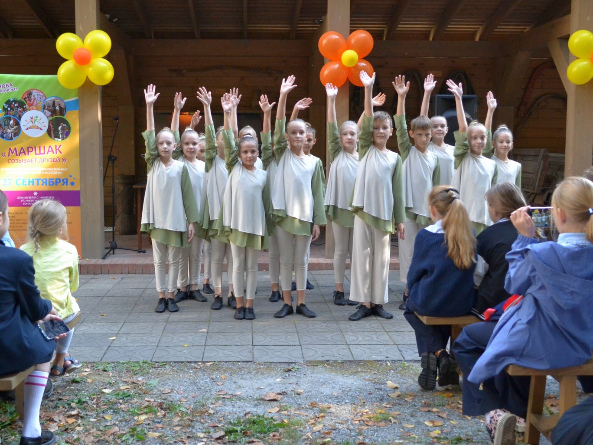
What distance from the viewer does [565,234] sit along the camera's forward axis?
2859 millimetres

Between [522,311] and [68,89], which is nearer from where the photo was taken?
[522,311]

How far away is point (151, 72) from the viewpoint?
11679mm

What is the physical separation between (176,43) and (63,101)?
155 inches

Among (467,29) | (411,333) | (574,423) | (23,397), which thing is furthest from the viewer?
(467,29)

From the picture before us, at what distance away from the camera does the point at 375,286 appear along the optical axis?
570 cm

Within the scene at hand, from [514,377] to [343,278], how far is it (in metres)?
3.13

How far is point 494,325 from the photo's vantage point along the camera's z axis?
3.35 metres

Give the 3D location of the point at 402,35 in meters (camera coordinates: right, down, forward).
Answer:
(1.89, -3.33, 11.56)

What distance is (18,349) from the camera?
3061 millimetres

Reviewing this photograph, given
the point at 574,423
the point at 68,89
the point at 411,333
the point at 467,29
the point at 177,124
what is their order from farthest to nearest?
1. the point at 467,29
2. the point at 68,89
3. the point at 177,124
4. the point at 411,333
5. the point at 574,423

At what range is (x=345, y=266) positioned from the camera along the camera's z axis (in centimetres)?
669

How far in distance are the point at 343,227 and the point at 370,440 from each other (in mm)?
3156

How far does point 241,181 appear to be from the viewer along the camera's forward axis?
563cm

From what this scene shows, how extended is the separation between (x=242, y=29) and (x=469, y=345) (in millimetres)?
8941

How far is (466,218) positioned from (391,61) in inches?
343

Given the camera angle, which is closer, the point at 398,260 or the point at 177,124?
the point at 177,124

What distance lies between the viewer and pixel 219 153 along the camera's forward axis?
634 cm

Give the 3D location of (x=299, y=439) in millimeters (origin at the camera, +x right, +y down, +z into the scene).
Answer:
(17, 1101, 3343)

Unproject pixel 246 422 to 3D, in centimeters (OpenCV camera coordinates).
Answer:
(-27, 108, 355)

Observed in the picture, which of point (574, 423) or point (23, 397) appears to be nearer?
point (574, 423)

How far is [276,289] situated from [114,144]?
6513 millimetres

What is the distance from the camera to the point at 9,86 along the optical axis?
25.4 feet
